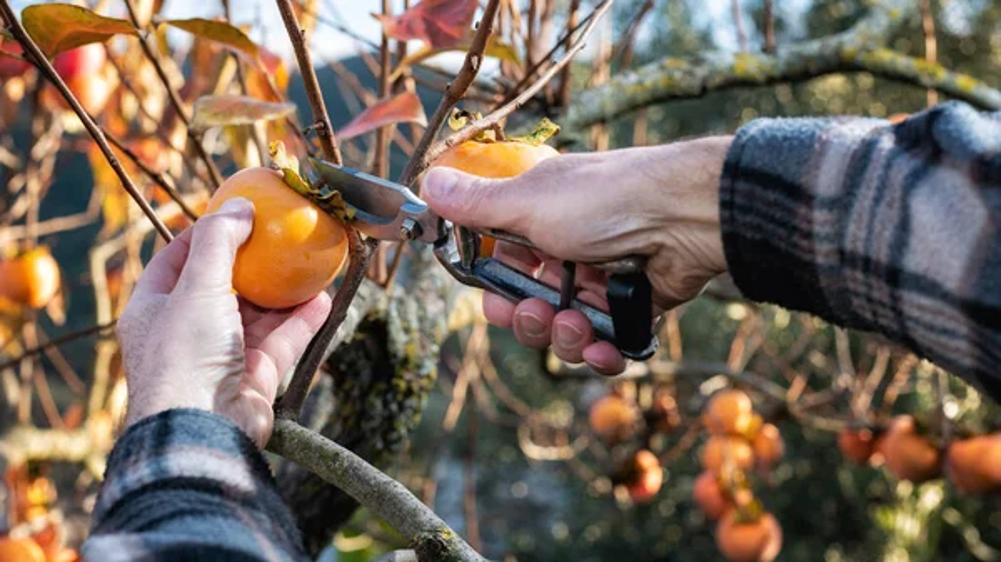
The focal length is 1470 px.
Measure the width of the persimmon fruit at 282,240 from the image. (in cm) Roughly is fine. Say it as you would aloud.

Seven centimetres

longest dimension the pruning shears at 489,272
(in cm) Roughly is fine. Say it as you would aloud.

Twenty centimetres

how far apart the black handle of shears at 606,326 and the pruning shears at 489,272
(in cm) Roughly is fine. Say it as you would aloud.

Seven centimetres

